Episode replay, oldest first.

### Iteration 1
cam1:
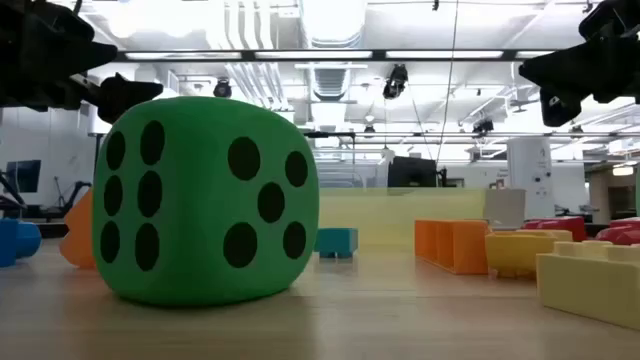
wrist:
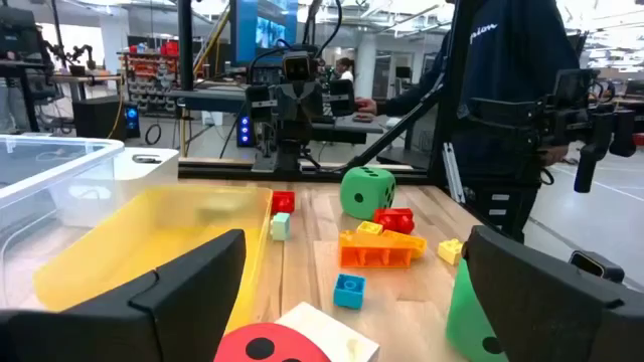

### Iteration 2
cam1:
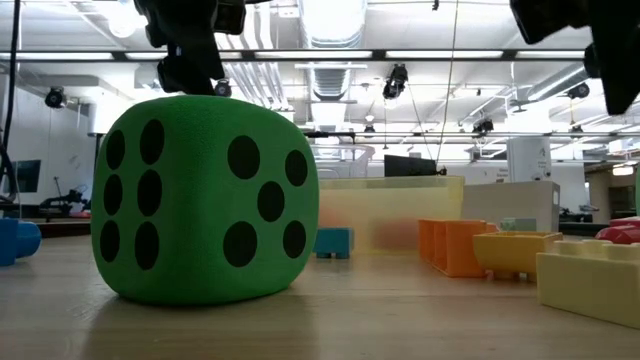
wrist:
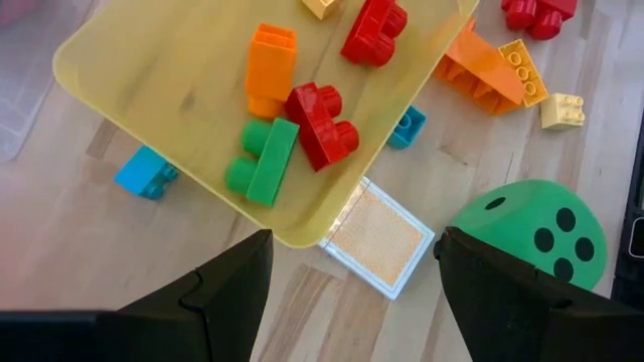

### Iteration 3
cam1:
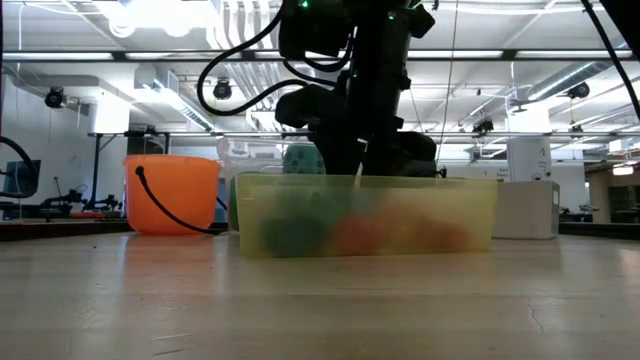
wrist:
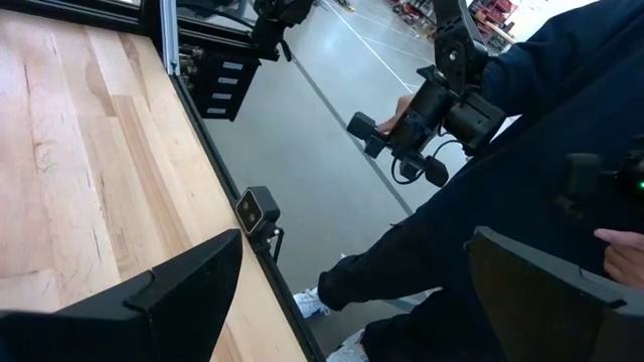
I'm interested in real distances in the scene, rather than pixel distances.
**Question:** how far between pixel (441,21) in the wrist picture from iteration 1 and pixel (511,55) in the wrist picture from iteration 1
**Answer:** About 379.3 centimetres apart.

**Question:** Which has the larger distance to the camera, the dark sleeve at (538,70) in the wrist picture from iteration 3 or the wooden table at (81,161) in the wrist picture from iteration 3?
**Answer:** I'd go with the dark sleeve.

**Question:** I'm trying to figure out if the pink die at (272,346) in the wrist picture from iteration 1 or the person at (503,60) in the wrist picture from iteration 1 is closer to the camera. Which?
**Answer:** Looks like the pink die.

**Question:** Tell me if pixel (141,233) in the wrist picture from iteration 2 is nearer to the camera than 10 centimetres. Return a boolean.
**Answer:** false

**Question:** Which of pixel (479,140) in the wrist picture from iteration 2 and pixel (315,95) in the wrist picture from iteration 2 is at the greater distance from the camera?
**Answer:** The more distant is pixel (479,140) in the wrist picture from iteration 2.

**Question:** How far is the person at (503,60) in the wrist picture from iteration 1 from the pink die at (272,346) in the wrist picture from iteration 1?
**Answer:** Around 87.3 centimetres, point to point.

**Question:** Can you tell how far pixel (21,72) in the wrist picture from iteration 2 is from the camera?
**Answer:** Maybe 23.3 centimetres.

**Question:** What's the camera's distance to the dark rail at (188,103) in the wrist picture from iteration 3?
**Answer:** Its depth is about 52.2 centimetres.

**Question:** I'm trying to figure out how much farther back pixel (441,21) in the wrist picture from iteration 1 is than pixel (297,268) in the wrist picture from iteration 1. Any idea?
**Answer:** Looks like 362.8 centimetres.

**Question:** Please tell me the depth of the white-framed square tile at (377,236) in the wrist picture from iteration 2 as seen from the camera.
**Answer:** The white-framed square tile at (377,236) in the wrist picture from iteration 2 sits about 26.1 centimetres away.

